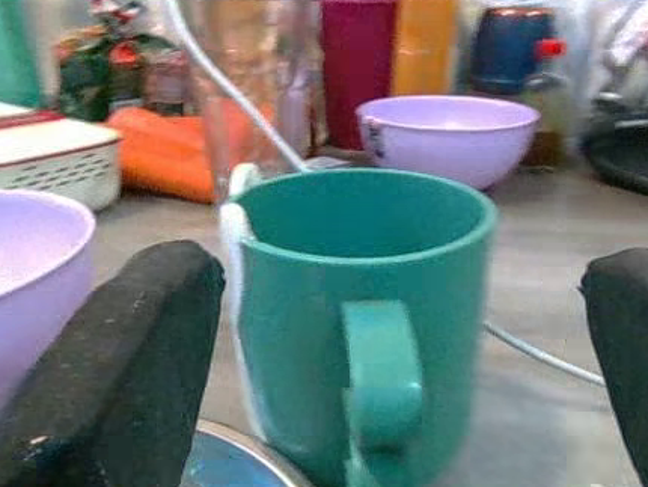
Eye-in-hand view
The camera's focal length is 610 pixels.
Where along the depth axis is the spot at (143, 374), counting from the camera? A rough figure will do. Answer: 0.07m.
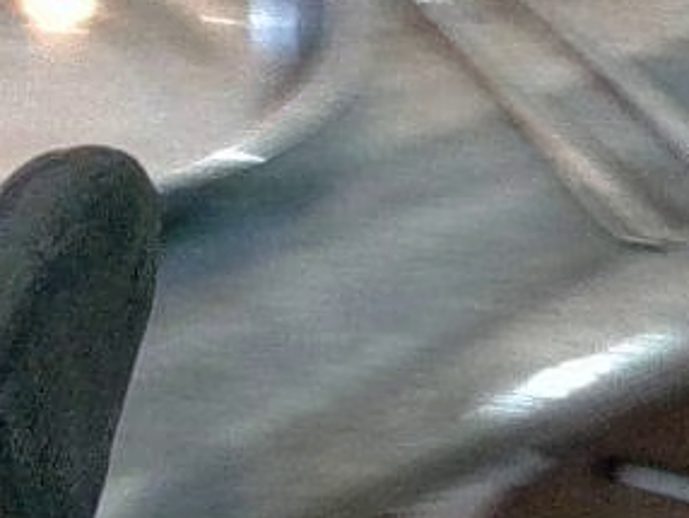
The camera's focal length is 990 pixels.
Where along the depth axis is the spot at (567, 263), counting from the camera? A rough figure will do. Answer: 0.22m.
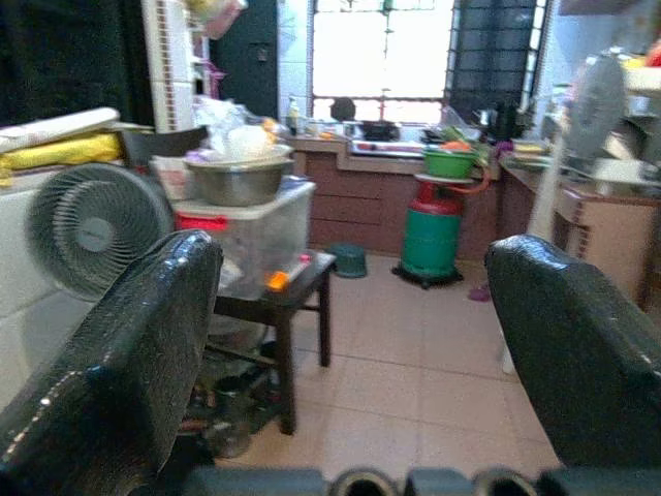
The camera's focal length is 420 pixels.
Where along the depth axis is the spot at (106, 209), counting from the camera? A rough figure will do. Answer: 0.75m.
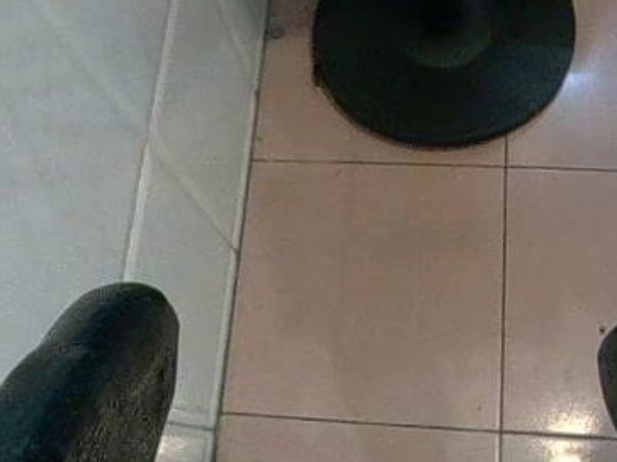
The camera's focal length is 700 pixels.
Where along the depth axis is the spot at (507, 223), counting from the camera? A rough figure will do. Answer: 0.75m.
